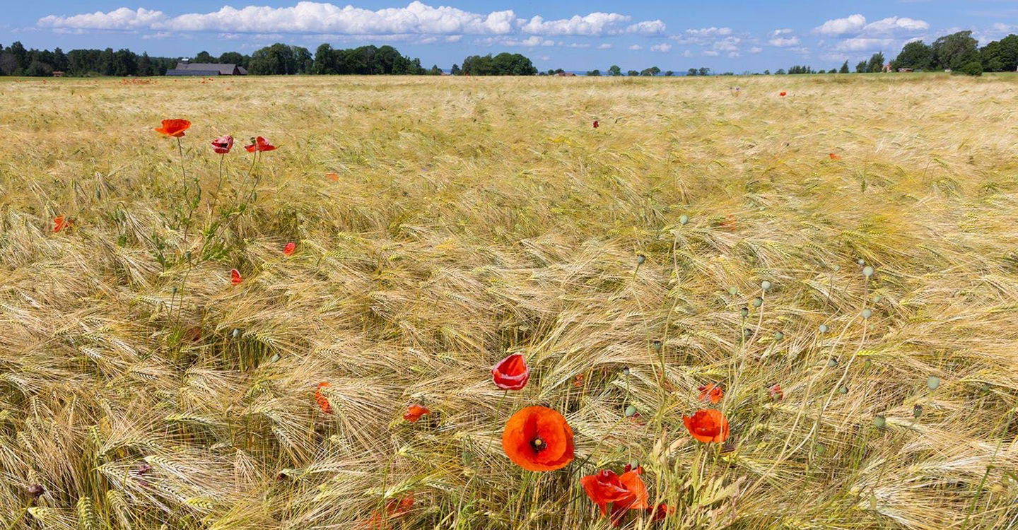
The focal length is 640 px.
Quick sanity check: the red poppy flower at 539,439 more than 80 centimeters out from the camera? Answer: no
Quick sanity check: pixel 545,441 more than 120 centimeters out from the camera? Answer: no
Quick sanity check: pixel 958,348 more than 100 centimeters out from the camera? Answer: no
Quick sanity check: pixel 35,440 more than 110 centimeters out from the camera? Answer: no
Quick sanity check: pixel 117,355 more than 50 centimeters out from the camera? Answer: yes
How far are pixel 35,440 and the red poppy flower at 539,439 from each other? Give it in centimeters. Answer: 53 centimeters
